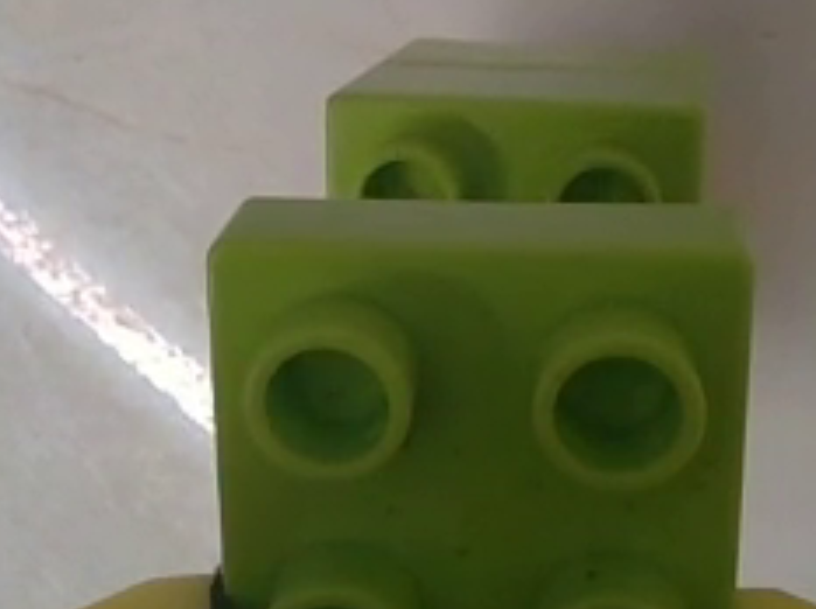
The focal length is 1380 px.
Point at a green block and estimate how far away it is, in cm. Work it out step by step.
Pixel: (474, 400)
Endpoints: (232, 602), (730, 602)
Size in the image = 730 - 232 = 498 px
True size: about 3.0 cm
Depth = focal length * true size / size in the image = 1380 * 3.0 / 498 = 8.3 cm
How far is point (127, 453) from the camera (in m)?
0.213
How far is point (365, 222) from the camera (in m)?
0.081
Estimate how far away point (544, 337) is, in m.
0.078
